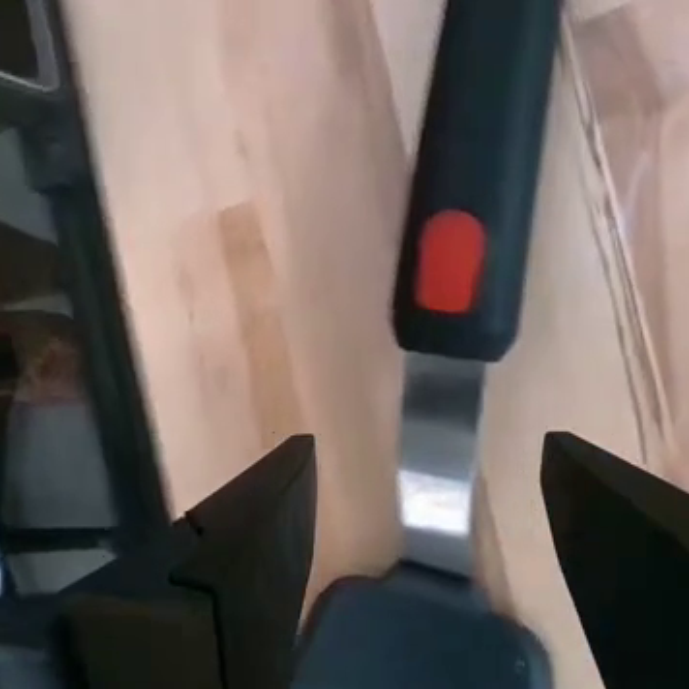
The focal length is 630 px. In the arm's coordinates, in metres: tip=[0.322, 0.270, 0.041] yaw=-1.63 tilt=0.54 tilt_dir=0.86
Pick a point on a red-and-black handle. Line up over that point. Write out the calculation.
Red-and-black handle: pixel (477, 175)
Spot straight below the gripper: (504, 421)
Gap right in the image ~ 0.002 m
Gap up in the image ~ 0.051 m
Image right, in the arm's axes = (cos(yaw), sin(yaw)) = (cos(-1.63), sin(-1.63)) = (-0.059, -0.998)
Image up, in the arm's axes = (-sin(yaw), cos(yaw)) = (0.998, -0.059)
Move = gap right * image right + gap up * image up = 0.002 * (-0.059, -0.998) + 0.051 * (0.998, -0.059) = (0.051, -0.005) m
Goal = tip + move = (0.322, 0.270) + (0.051, -0.005) = (0.373, 0.265) m
Distance to move = sqrt(0.051**2 + (-0.005)**2) = 0.051 m
Lined up before the move (within 0.02 m)? 0.051 >= 0.02, so no
